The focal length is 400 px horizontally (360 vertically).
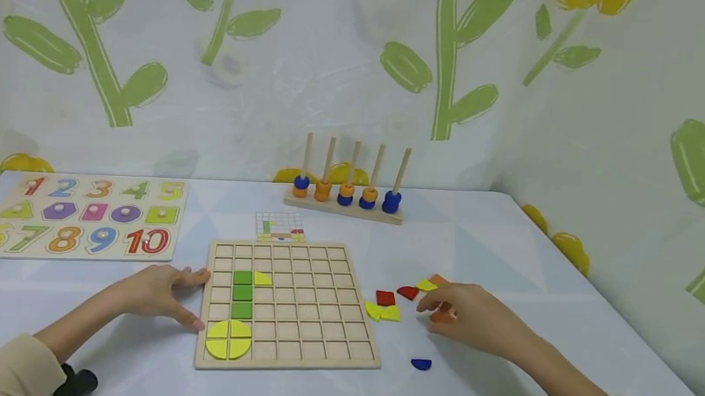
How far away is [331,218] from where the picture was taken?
2.408 ft

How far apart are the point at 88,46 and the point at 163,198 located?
305 millimetres

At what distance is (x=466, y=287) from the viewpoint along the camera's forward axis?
20.47 inches

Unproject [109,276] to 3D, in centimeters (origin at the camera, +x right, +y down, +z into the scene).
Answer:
(-34.2, 12.5, 53.6)

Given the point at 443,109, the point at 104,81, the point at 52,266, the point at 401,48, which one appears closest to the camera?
the point at 52,266

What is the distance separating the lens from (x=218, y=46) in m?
0.63

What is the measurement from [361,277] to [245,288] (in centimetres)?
17.3

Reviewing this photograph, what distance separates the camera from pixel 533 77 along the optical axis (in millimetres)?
818

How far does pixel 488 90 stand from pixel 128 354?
2.461 ft

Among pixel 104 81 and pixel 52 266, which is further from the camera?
pixel 104 81

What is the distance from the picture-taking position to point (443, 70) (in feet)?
2.48

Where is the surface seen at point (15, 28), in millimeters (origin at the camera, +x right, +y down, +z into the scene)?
(-513, -288, 523)

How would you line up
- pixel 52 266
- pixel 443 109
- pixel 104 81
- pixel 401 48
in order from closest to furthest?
1. pixel 52 266
2. pixel 104 81
3. pixel 401 48
4. pixel 443 109

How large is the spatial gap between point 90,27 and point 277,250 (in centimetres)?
49.1

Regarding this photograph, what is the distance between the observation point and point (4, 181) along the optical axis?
2.039ft

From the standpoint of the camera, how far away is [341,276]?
2.035 ft

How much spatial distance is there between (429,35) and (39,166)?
76.0 cm

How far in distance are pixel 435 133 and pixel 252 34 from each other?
16.23 inches

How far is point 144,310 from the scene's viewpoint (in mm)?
429

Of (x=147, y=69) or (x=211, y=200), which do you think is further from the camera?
(x=211, y=200)

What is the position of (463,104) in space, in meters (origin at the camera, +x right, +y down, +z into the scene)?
(0.207, -0.199, 0.803)

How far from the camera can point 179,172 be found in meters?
0.75

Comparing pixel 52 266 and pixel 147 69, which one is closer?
pixel 52 266
